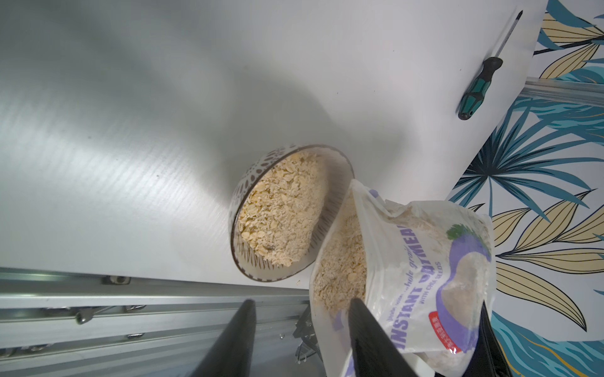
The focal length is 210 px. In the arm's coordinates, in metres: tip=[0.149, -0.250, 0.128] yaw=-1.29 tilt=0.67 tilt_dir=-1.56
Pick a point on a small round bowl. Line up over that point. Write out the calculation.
Small round bowl: at (256, 269)
Spot straight below the gripper: (213, 182)
Error right in the picture ~ 0.003 m
Error up in the picture ~ -0.050 m
Picture right, in the arm's axes = (cos(yaw), sin(yaw)) = (cos(-1.29), sin(-1.29)) = (0.277, -0.961)
Picture up, in the arm's axes = (-sin(yaw), cos(yaw)) = (0.961, 0.277)
Move = error right * picture right + error up * picture up = 0.003 * (0.277, -0.961) + (-0.050) * (0.961, 0.277) = (-0.047, -0.017) m
Goal = tip + move = (0.149, -0.250) + (-0.047, -0.017) = (0.102, -0.267) m
Distance to move = sqrt((-0.047)**2 + (-0.017)**2) = 0.050 m
Lined up to begin with (within 0.02 m)? 0.050 >= 0.02, so no
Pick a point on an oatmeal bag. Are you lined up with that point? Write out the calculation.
Oatmeal bag: at (407, 257)
Spot straight below the gripper: (213, 182)
Error right in the picture ~ 0.077 m
Error up in the picture ~ -0.017 m
Picture right, in the arm's axes = (cos(yaw), sin(yaw)) = (cos(-1.29), sin(-1.29)) = (0.277, -0.961)
Picture up, in the arm's axes = (-sin(yaw), cos(yaw)) = (0.961, 0.277)
Move = error right * picture right + error up * picture up = 0.077 * (0.277, -0.961) + (-0.017) * (0.961, 0.277) = (0.005, -0.079) m
Goal = tip + move = (0.149, -0.250) + (0.005, -0.079) = (0.154, -0.329) m
Distance to move = sqrt(0.005**2 + (-0.079)**2) = 0.079 m
Lined up (within 0.02 m)? 0.079 >= 0.02, so no
